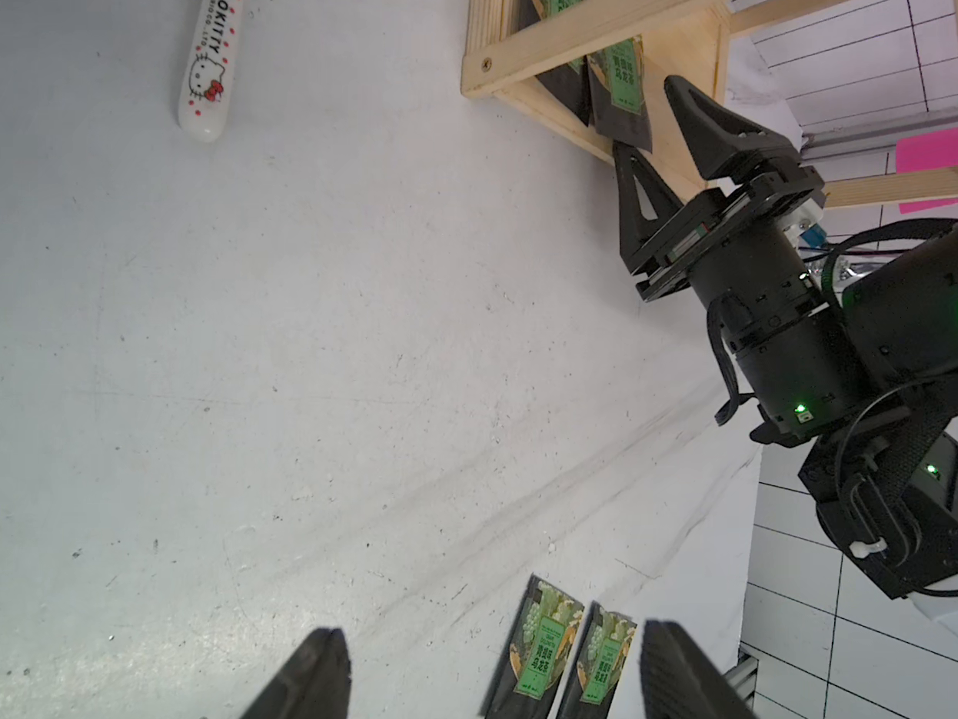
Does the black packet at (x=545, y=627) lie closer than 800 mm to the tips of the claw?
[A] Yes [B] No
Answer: A
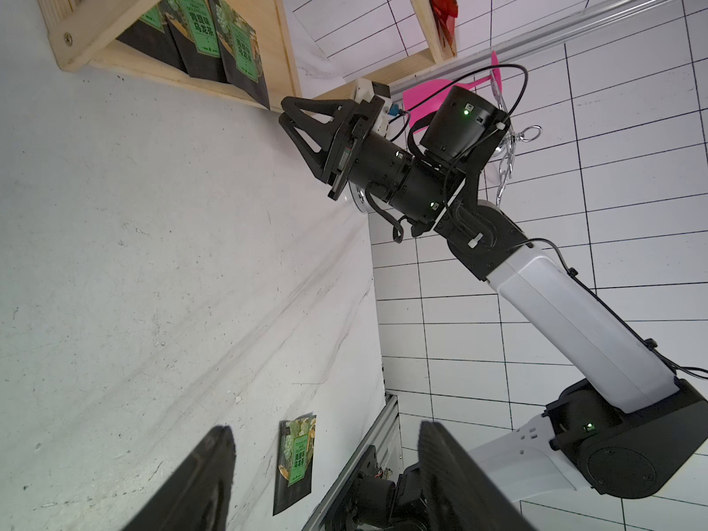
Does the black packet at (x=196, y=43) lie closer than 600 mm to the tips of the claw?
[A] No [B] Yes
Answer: B
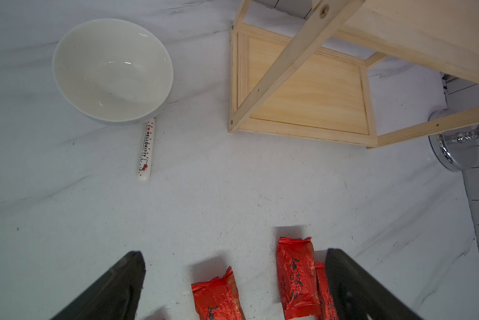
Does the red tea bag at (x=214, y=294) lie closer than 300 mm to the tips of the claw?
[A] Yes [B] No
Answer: A
